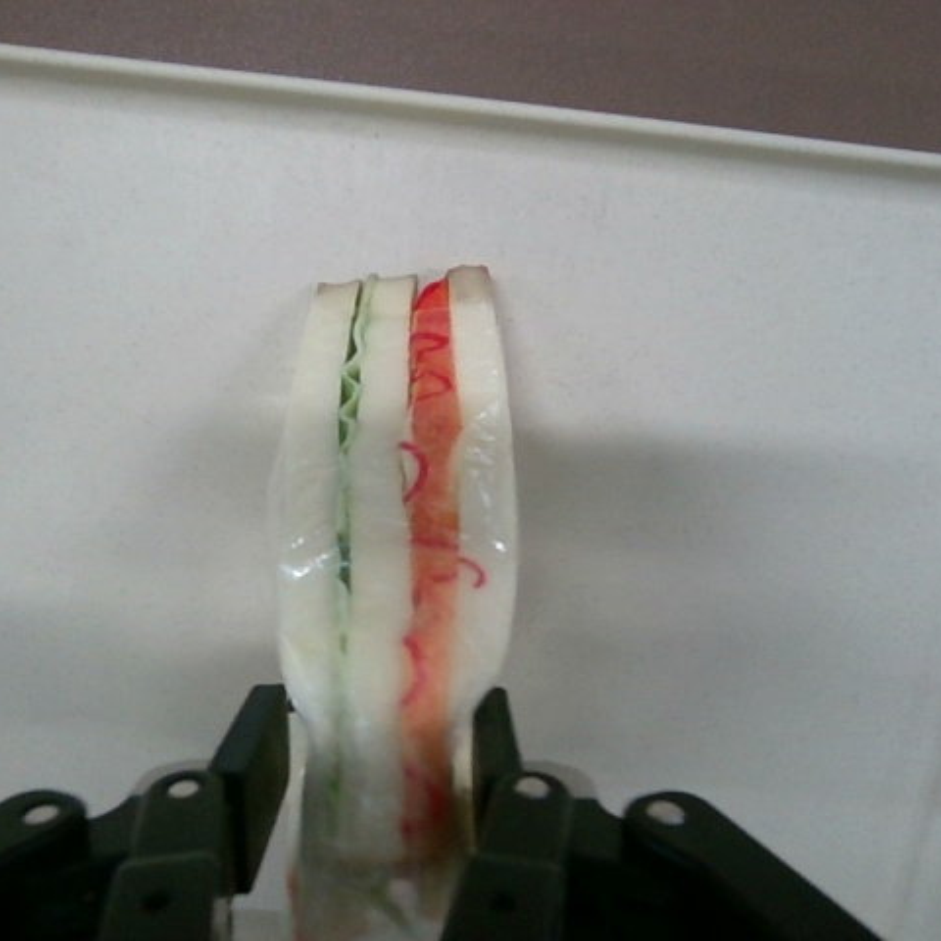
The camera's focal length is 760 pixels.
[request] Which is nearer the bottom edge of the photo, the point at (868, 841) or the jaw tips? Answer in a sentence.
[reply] The point at (868, 841) is nearer the bottom of the photo than the jaw tips.
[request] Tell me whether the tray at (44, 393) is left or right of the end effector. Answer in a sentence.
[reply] With respect to the fingers, the tray at (44, 393) is located on the left.
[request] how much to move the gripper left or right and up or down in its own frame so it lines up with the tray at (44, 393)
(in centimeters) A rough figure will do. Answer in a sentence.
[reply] The alignment correction needed for the tray at (44, 393) in the gripper's frame is 9 centimeters left and 7 centimeters up.
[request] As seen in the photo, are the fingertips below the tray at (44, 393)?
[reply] Yep.
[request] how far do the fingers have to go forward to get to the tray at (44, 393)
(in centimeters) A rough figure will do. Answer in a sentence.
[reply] Along where the gripper points, the separation between its tips and the tray at (44, 393) is 6 centimeters.
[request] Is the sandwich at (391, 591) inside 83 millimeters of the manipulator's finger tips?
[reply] yep
